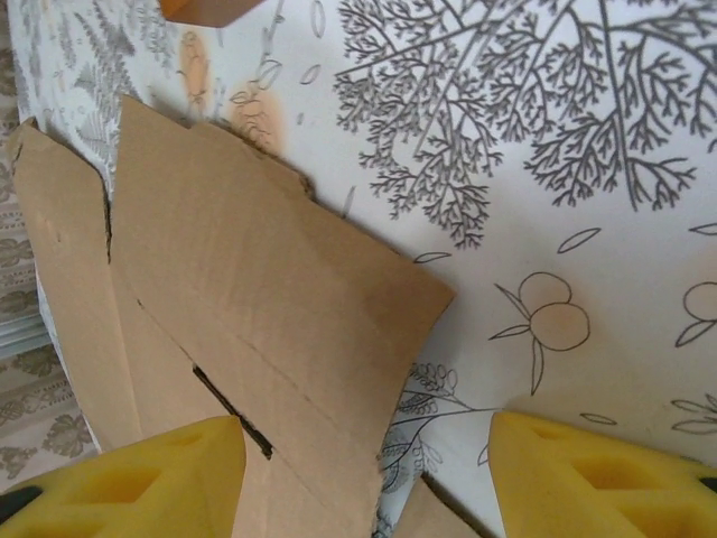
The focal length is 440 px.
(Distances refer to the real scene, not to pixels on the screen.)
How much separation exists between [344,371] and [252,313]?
4.2cm

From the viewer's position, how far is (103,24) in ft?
0.62

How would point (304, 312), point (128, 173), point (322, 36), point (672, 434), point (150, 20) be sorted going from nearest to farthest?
point (672, 434) < point (322, 36) < point (304, 312) < point (150, 20) < point (128, 173)

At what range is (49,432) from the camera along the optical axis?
26.26 inches

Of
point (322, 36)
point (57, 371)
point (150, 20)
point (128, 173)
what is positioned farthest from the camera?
point (57, 371)

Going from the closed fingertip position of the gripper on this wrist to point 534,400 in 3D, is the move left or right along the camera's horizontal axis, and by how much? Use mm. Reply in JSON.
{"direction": "right", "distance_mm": 33}

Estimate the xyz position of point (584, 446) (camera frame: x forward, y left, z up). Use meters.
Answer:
(0.073, -0.038, -0.030)

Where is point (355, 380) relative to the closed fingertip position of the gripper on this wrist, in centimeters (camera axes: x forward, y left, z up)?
(2.6, 0.3, 0.5)

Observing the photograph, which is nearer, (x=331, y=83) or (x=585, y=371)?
(x=585, y=371)

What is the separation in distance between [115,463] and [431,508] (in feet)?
0.27

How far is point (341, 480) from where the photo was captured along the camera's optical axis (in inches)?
5.53

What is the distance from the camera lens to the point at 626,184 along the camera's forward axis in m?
0.06

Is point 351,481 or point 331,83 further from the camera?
point 351,481

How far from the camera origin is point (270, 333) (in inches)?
5.65

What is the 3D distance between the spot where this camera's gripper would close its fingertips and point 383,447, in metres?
0.03

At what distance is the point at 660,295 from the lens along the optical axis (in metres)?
0.07

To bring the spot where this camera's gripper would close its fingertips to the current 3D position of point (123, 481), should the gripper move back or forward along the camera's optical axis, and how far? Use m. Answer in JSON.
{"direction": "back", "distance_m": 0.021}

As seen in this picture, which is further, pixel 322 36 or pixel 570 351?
pixel 322 36

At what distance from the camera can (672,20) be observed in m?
0.06

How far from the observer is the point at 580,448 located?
0.07m

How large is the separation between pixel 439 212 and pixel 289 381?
0.08 m

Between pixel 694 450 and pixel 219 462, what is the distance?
0.08m

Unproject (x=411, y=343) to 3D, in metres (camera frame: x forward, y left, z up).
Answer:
(0.101, -0.012, -0.017)

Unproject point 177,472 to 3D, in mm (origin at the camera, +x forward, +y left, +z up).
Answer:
(68, 29, -32)

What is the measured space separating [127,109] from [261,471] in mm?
159

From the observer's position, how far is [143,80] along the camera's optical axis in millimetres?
175
